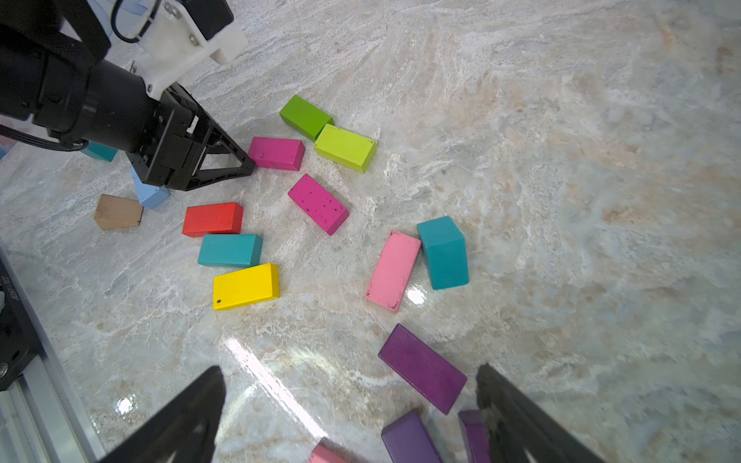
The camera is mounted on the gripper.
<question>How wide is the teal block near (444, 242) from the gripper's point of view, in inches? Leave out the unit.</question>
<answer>1.2</answer>
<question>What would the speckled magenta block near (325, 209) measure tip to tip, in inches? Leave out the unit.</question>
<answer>2.5</answer>
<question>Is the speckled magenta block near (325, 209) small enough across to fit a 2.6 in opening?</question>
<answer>yes</answer>
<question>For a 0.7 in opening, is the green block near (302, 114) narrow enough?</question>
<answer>no</answer>
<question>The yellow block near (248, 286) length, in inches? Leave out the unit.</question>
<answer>2.5</answer>
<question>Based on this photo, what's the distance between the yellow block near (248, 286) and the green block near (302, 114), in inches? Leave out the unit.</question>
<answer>7.1</answer>
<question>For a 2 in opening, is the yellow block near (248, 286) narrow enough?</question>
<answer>yes</answer>
